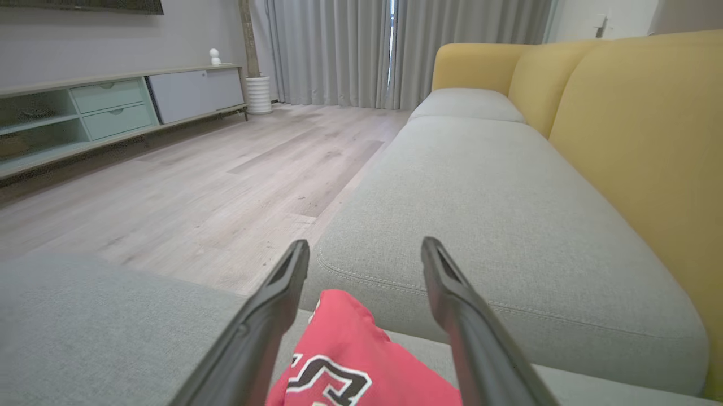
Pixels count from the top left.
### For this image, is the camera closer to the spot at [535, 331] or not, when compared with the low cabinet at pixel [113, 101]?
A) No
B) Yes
B

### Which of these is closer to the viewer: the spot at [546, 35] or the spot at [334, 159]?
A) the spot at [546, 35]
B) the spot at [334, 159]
B

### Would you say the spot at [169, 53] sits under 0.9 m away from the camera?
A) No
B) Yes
A

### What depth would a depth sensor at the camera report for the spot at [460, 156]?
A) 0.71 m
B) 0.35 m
A

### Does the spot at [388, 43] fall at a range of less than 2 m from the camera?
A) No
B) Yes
A

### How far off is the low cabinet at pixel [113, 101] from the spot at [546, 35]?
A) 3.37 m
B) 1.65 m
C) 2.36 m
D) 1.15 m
A

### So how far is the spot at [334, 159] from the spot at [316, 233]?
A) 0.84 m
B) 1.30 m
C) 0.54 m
A

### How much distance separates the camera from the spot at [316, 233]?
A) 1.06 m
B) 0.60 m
A

